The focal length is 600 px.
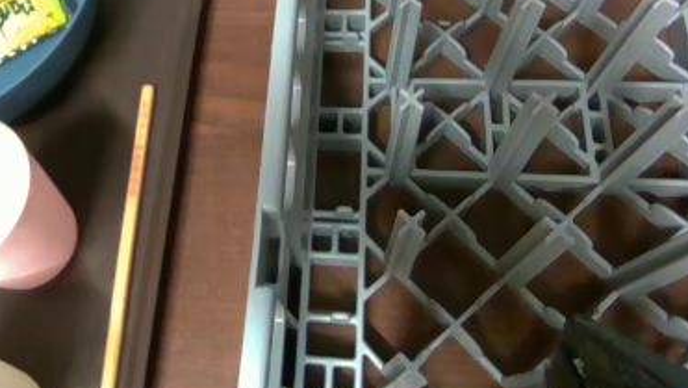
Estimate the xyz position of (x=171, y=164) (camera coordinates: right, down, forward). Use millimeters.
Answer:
(-99, -17, 337)

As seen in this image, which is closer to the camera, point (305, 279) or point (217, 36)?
point (305, 279)

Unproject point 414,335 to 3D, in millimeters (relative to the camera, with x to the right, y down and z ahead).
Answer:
(33, 69, 310)

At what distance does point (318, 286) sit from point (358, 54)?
0.140 meters

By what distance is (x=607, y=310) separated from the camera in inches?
12.34

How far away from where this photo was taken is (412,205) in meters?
0.327

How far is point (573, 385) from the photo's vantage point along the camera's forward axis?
92 millimetres

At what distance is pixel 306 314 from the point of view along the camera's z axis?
0.990ft

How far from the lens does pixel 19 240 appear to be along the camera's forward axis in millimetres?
252

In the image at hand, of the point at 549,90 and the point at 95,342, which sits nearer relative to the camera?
the point at 95,342

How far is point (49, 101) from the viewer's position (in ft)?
1.170

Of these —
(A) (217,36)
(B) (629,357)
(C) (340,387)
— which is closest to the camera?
(B) (629,357)

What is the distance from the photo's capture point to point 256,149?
0.348 metres

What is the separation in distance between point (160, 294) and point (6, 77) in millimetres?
178

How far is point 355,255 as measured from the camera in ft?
1.021

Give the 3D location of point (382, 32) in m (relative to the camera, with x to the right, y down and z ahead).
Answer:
(0.022, -0.097, 0.364)

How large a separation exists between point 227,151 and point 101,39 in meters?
0.122

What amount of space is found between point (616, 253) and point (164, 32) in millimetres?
287

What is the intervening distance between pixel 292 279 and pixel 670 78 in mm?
230

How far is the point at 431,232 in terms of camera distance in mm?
310

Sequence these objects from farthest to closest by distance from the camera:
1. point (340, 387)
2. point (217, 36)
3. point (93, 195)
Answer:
point (217, 36), point (93, 195), point (340, 387)

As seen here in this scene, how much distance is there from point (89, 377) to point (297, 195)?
14.8 cm
